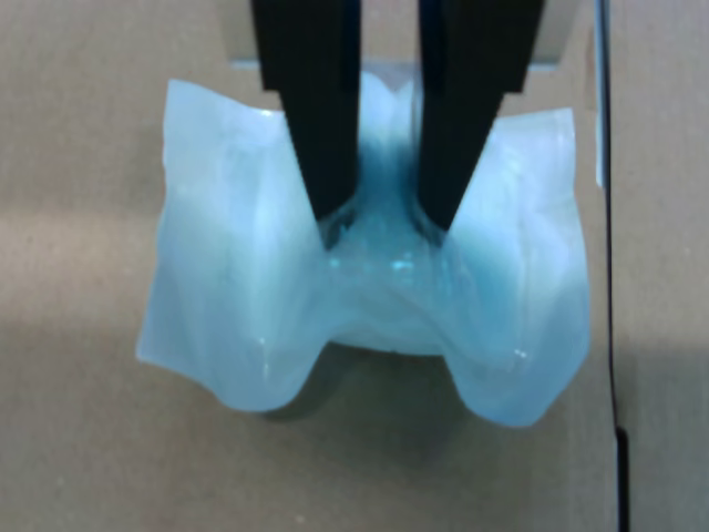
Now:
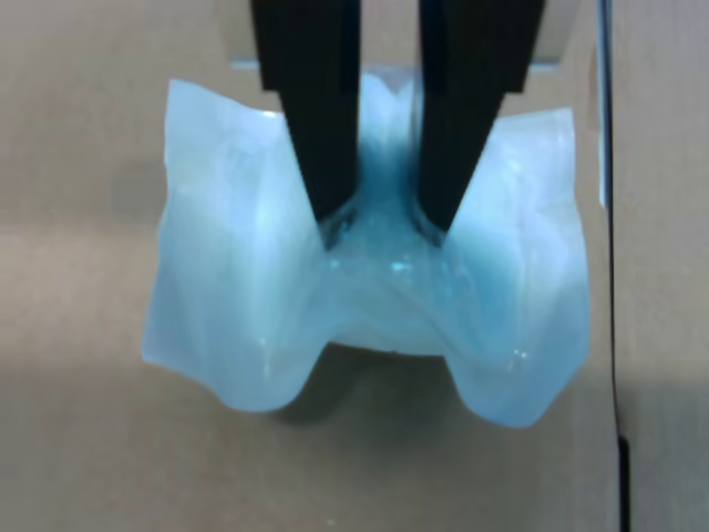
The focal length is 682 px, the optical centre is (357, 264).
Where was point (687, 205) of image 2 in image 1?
[687, 187]
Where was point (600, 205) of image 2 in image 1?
[597, 186]
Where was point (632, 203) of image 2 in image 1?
[630, 184]
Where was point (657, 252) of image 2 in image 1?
[656, 233]
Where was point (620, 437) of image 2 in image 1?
[618, 428]
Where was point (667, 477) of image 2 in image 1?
[668, 464]
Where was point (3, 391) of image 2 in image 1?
out of view
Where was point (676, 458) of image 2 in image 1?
[677, 445]
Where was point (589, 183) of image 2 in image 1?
[586, 164]
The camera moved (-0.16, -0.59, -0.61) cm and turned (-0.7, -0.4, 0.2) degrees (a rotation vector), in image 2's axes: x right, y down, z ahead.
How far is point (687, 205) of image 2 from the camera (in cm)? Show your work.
In image 1: (687, 187)
Lens distortion: small
Without the rotation = (687, 187) rotated by (0.7, 0.4, -0.2) degrees = (693, 177)
Parallax in y = 177 - 205 = -28 px
Pixels from centre = 177 - 264 = -87 px
Depth = (focal length × move down - pixels from centre × move ahead) / parallax = (682 × (-0.59) - (-87) × (-0.61)) / (-28) = (-402.38 - 53.07) / (-28) = -455.45 / (-28) = 16.3 cm
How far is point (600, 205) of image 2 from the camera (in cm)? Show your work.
In image 1: (597, 186)
Lens distortion: small
Without the rotation = (597, 186) rotated by (0.7, 0.4, -0.2) degrees = (602, 176)
Parallax in y = 176 - 205 = -29 px
Pixels from centre = 176 - 264 = -88 px
Depth = (focal length × move down - pixels from centre × move ahead) / parallax = (682 × (-0.59) - (-88) × (-0.61)) / (-29) = (-402.38 - 53.68) / (-29) = -456.06 / (-29) = 15.7 cm
